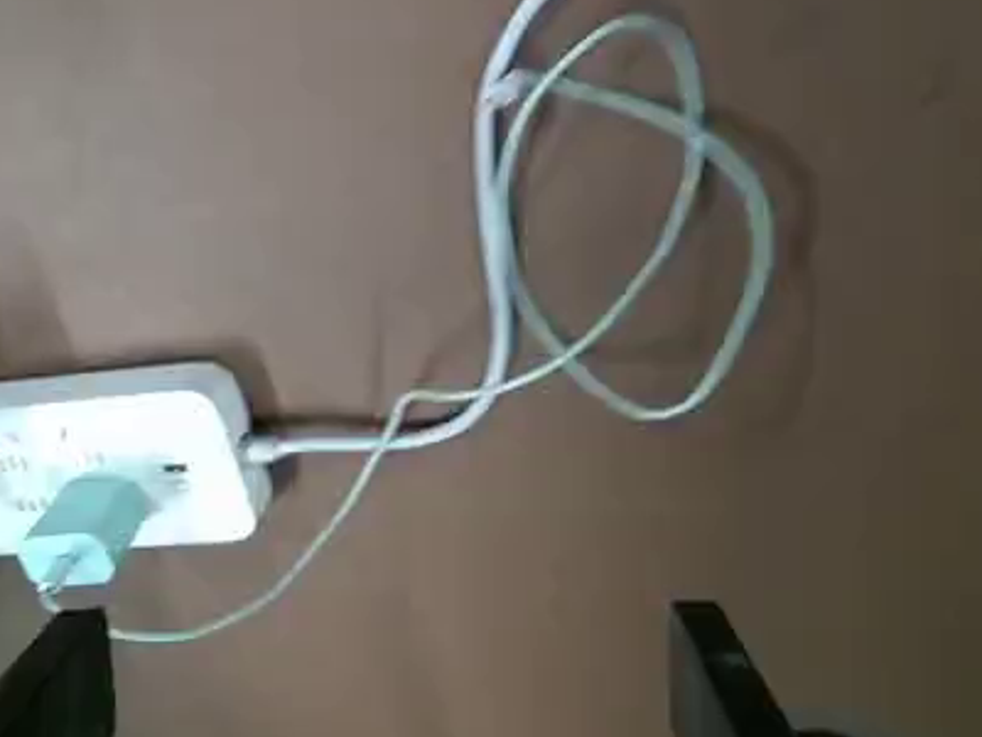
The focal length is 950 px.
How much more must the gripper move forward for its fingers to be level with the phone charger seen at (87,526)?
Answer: 26.0 cm.
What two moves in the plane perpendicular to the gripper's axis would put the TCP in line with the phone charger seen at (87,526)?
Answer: Left: 15.6 cm, down: 8.7 cm.
